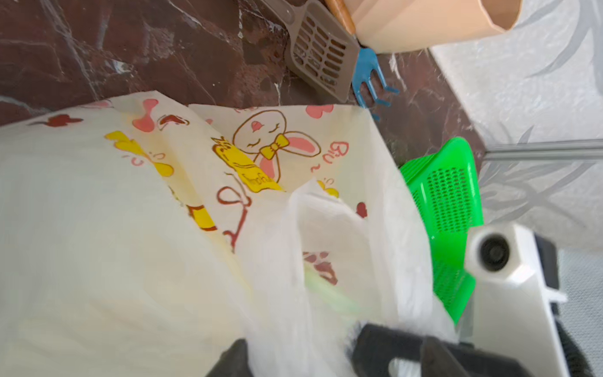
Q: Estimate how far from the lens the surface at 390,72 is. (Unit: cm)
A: About 48.0 centimetres.
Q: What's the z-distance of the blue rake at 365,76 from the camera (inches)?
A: About 17.0 inches.
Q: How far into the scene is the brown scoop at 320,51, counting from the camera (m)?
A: About 0.388 metres.
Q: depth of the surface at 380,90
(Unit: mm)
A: About 464 millimetres.
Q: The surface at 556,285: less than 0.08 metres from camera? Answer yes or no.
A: No.
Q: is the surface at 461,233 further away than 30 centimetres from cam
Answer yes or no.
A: Yes.
